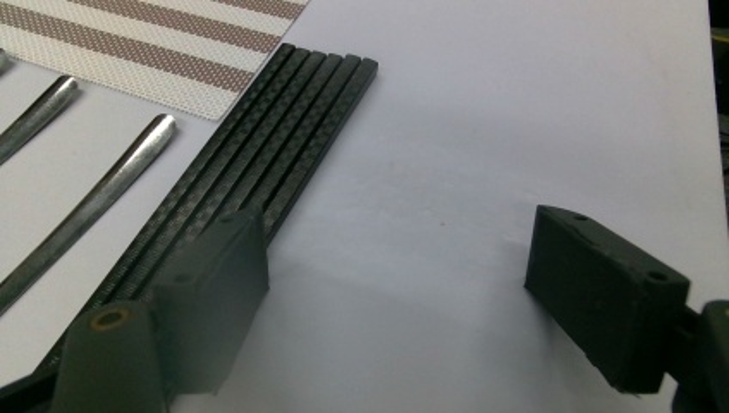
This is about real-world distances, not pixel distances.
[request] Based on this photo, what's the distance between point (449, 308) and point (514, 277)?
[reply] 0.8 in
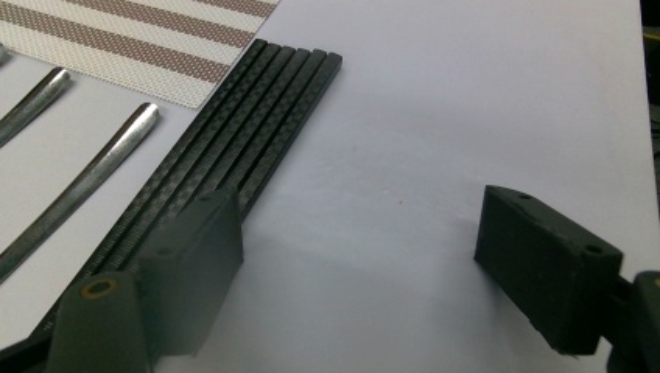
[request] Based on this photo, what's the distance between point (214, 106) and point (540, 264)?
[reply] 4.5 in
